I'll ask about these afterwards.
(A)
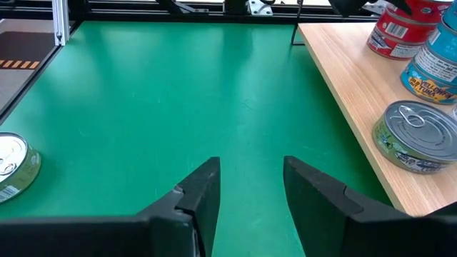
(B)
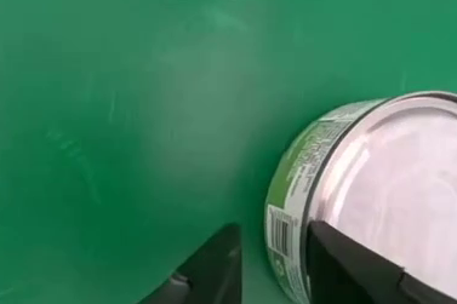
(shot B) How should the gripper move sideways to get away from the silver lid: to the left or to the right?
left

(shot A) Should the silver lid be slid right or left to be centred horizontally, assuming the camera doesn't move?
right

